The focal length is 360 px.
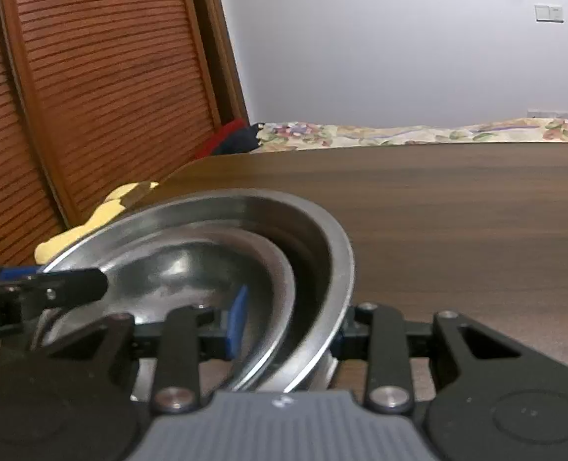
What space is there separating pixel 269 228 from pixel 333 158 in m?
0.298

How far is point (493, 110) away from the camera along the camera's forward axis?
1.726m

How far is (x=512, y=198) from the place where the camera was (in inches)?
11.40

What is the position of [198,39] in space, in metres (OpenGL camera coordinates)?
(-0.308, 0.681, -1.158)

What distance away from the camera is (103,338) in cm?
8.1

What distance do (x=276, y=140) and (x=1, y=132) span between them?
963 millimetres

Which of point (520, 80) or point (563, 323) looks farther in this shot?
point (520, 80)

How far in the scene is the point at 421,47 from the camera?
170.9 centimetres

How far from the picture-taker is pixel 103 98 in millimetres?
868

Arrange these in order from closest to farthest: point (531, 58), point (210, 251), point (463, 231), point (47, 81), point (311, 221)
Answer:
point (311, 221), point (210, 251), point (463, 231), point (47, 81), point (531, 58)

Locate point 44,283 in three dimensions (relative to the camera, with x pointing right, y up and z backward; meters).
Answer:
(-0.122, -0.029, -0.157)

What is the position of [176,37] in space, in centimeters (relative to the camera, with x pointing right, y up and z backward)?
(-36.7, 64.7, -107.7)

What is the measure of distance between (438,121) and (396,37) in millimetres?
536

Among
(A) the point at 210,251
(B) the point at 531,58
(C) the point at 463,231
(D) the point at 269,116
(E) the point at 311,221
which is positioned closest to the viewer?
(E) the point at 311,221

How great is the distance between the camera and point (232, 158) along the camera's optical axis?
0.550 metres

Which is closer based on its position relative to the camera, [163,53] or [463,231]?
[463,231]

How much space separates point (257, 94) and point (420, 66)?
3.509 ft

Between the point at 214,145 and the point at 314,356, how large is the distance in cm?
122.9

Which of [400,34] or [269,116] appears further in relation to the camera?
[269,116]

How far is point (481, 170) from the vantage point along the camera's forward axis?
34.9cm

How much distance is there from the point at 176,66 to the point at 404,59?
4.277ft

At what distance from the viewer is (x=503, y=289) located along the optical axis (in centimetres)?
20.4

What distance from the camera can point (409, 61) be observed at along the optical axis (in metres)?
1.783
